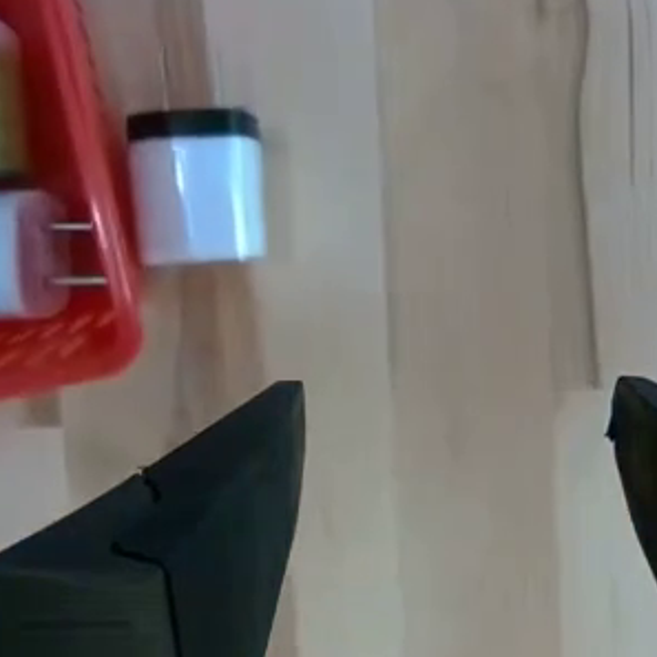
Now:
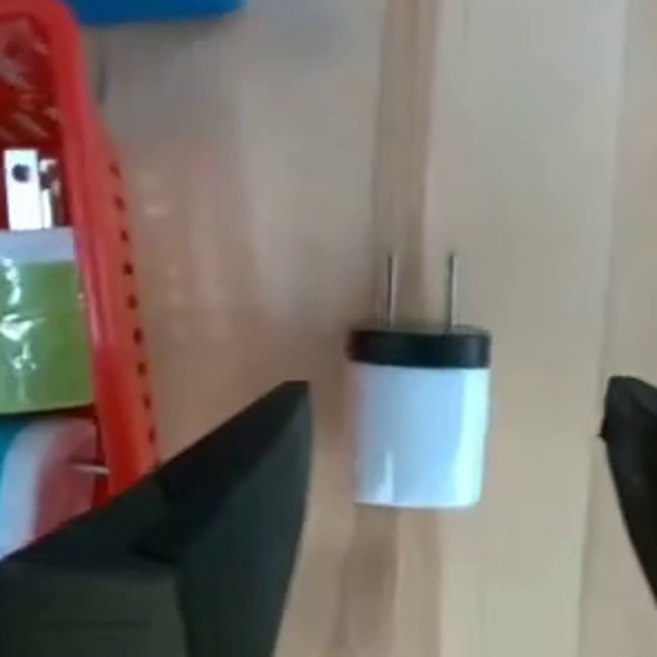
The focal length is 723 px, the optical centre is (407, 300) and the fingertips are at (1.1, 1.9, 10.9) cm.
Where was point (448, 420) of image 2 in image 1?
[221, 178]
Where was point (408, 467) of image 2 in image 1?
[192, 220]
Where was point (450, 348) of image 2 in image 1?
[213, 115]
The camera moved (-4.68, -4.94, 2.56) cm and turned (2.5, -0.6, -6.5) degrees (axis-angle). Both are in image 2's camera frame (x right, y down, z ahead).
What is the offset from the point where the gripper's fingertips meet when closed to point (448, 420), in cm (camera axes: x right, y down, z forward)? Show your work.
In image 1: (221, 178)
Lens distortion: small
With the camera's turn undone = (221, 178) rotated by (-2.5, 0.6, 6.5) degrees = (243, 191)
Disparity in y = 191 - 420 = -229 px
Pixels from centre = 191 - 300 = -109 px
Depth = (focal length * move down - pixels from centre * move ahead) / disparity = (723 * (-4.94) - (-109) * 2.56) / (-229) = (-3571.62 - (-279.04)) / (-229) = -3292.58 / (-229) = 14.4 cm
Right of the camera = (x - centre x) * depth / focal length = (448 - 407) * 14.4 / 723 = 0.8 cm
Down from the camera = (y - centre y) * depth / focal length = (420 - 300) * 14.4 / 723 = 2.4 cm
From the fingertips = (right, down, depth) - fingertips = (0.8, 2.4, 14.4) - (1.1, 1.9, 10.9) = (-0.3, 0.5, 3.5) cm
Between the fingers? no
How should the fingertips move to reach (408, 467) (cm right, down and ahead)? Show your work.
In image 1: (192, 220)
Lens distortion: small
With the camera's turn undone = (192, 220) rotated by (-2.5, 0.6, 6.5) degrees = (210, 229)
Disparity in y = 229 - 467 = -238 px
Pixels from centre = 229 - 300 = -71 px
Depth = (focal length * move down - pixels from centre * move ahead) / disparity = (723 * (-4.94) - (-71) * 2.56) / (-238) = (-3571.62 - (-181.76)) / (-238) = -3389.86 / (-238) = 14.2 cm
Right of the camera = (x - centre x) * depth / focal length = (408 - 407) * 14.2 / 723 = 0.0 cm
Down from the camera = (y - centre y) * depth / focal length = (467 - 300) * 14.2 / 723 = 3.3 cm
From the fingertips = (right, down, depth) - fingertips = (0.0, 3.3, 14.2) - (1.1, 1.9, 10.9) = (-1.1, 1.4, 3.3) cm
Between the fingers? no
